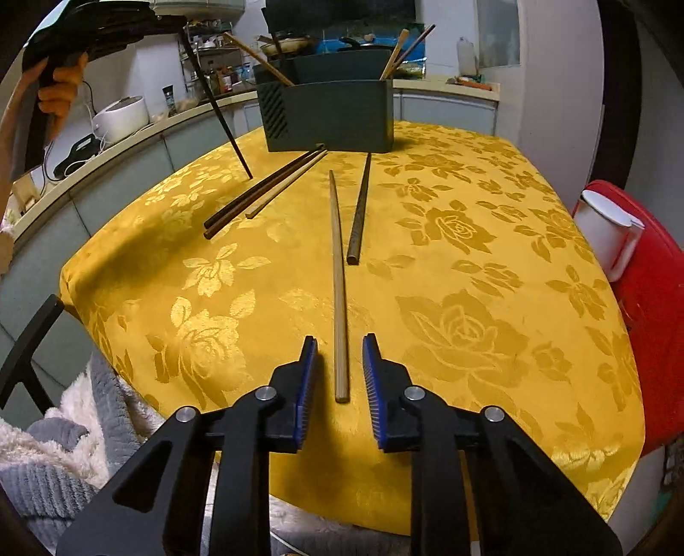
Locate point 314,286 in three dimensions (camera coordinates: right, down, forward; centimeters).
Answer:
(-1.6, 0.4, 16.7)

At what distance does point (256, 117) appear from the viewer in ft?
3.392

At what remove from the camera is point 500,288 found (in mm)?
153

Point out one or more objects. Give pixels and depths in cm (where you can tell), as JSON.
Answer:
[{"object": "white kettle", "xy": [607, 239]}, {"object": "light wooden chopstick", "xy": [338, 278], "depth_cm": 16.9}, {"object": "red chair", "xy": [650, 299]}, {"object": "holder", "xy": [329, 115], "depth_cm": 33.5}, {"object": "yellow floral cloth", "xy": [470, 265], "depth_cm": 17.1}, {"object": "dark chopstick", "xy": [360, 209], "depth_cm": 22.5}]

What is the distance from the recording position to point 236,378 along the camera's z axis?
12.3 cm

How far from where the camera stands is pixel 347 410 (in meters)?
0.110

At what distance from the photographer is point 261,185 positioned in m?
0.284

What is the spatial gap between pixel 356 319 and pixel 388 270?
44 mm

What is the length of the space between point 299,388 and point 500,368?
0.340ft

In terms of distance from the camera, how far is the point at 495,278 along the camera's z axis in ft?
0.526

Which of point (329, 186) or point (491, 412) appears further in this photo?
point (329, 186)

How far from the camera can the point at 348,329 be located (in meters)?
0.142

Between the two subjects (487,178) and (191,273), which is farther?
(487,178)

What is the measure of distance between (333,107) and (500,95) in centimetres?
83.8

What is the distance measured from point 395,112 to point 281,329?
1.048 meters

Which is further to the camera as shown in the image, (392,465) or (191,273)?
(191,273)

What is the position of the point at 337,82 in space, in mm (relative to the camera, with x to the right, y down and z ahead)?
(-4, -277, 292)

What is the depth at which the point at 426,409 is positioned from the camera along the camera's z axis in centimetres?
6.9
